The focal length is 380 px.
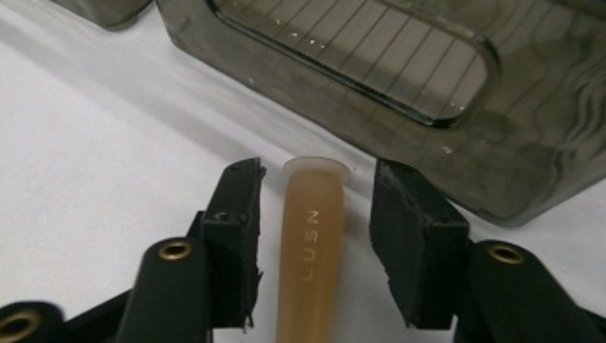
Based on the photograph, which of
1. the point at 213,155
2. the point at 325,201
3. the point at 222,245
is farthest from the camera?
the point at 213,155

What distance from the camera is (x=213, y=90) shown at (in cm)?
14.7

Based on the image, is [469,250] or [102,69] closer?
[469,250]

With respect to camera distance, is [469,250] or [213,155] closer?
[469,250]

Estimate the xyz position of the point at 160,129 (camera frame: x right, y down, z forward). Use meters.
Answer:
(-0.053, -0.016, 0.139)

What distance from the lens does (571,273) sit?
11.8cm

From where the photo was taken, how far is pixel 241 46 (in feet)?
0.41

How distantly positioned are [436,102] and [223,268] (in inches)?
4.16

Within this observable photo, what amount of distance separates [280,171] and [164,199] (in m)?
0.04

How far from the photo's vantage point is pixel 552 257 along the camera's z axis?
120 mm

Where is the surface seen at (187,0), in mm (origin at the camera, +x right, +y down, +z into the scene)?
(-39, -57, 123)

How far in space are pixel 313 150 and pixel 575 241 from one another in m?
0.09

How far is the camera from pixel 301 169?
0.385ft

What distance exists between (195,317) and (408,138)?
8.0cm

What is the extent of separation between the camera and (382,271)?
11.8 centimetres

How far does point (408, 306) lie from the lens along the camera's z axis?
0.08m

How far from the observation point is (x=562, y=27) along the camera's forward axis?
6.7 centimetres

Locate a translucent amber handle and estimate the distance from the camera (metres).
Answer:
(310, 266), 0.104 metres
